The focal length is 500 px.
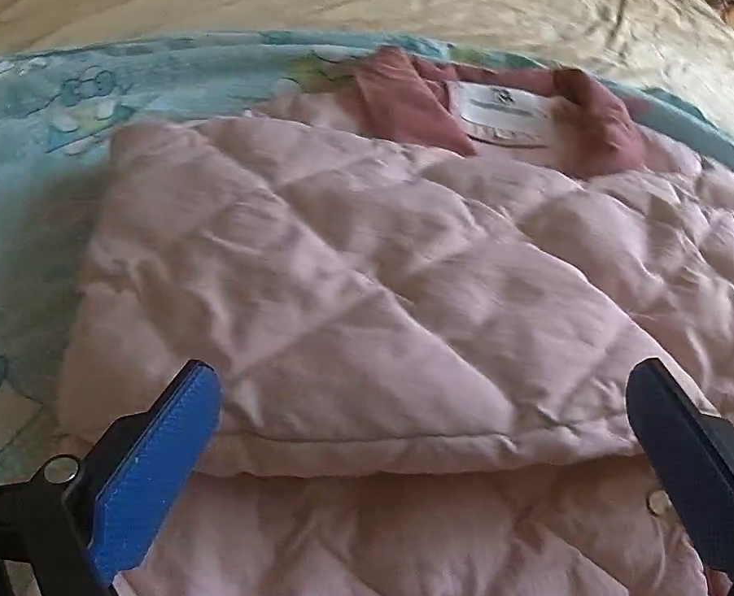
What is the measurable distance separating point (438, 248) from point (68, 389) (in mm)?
170

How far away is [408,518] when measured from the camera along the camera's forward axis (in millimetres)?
186

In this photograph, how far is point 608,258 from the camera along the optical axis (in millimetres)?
219

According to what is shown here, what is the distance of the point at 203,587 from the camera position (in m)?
0.16

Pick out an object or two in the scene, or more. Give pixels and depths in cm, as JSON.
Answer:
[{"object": "pink jacket", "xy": [421, 566], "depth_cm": 17.3}]

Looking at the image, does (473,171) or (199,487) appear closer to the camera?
(199,487)

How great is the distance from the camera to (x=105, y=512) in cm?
6.8

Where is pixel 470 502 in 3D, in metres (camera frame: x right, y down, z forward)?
(0.040, 0.086, 0.192)

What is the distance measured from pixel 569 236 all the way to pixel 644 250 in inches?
1.79

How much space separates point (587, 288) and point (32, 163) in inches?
14.32

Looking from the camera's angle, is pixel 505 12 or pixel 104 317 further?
pixel 505 12

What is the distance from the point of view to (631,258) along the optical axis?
22.2 cm

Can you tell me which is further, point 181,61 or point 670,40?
point 670,40

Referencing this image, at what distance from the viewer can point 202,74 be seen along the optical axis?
0.36 m

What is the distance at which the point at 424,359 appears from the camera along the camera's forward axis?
183mm

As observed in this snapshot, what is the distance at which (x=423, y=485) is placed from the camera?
195 millimetres

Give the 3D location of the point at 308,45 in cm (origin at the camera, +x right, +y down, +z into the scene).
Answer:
(-5.3, -20.9, 38.0)

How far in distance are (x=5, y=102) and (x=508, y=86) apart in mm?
435
